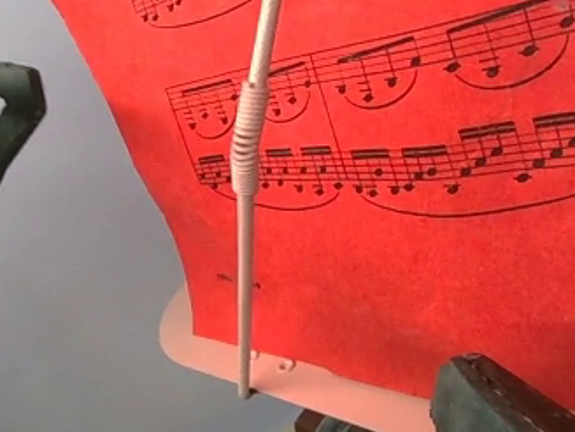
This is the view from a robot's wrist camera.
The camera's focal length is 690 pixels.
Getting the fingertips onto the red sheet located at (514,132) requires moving 5 cm to the right, 3 cm up and 3 cm forward.
